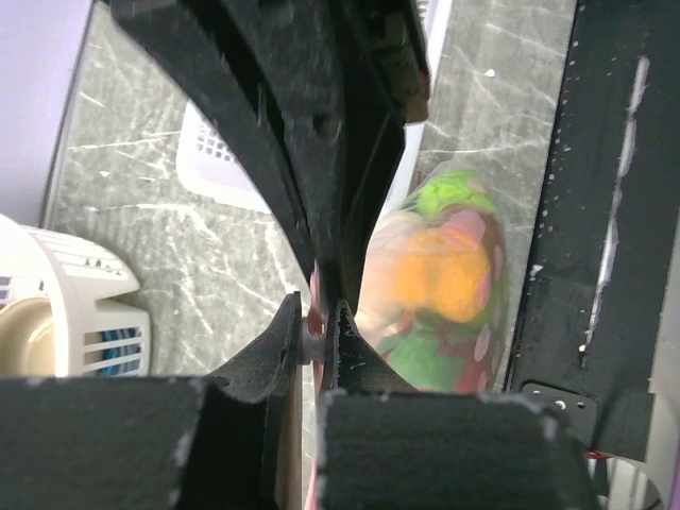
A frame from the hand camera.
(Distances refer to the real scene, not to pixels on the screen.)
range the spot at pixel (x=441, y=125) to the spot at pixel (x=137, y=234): 0.452 m
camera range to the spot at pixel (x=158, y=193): 0.603 m
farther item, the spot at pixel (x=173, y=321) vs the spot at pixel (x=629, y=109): The spot at pixel (x=173, y=321)
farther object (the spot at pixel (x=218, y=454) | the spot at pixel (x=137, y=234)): The spot at pixel (x=137, y=234)
